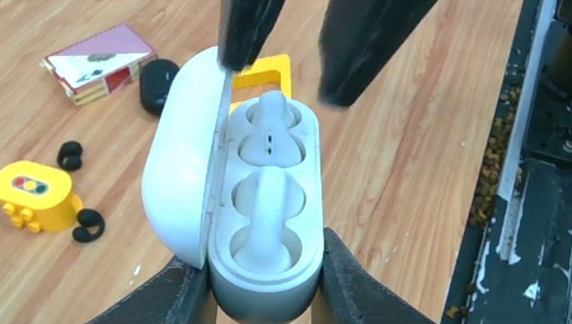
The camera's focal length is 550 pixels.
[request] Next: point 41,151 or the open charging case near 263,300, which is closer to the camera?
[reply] open charging case near 263,300
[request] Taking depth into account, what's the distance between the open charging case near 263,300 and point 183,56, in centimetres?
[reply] 48.1
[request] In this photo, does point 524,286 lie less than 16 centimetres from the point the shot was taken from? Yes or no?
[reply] no
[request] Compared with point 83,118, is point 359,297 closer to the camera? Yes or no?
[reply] yes
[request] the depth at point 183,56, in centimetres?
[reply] 55.6
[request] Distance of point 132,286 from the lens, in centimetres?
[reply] 38.8
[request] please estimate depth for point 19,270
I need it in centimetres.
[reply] 39.6
